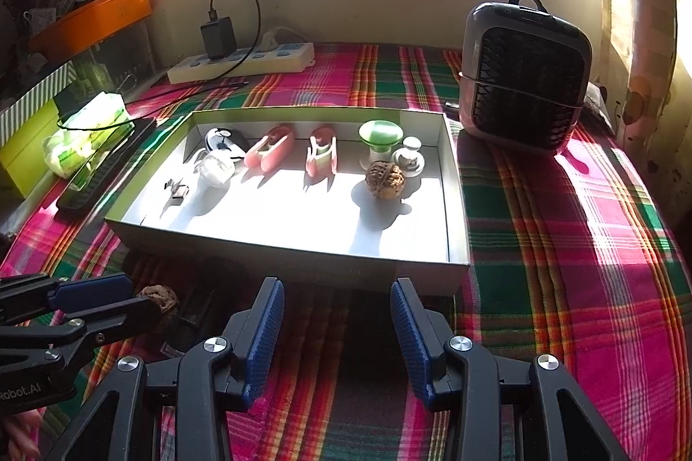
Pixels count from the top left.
The small dark heater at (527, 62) is the target. Which way does the walnut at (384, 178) have to move in the image to reach it, right or left? -> right
Is the walnut narrow enough for a parallel gripper with a 2.2 inches stroke? Write 1 for yes and 0 for no. -> 1
vertically in the picture, does the walnut go down or up to reach the small dark heater? -> up
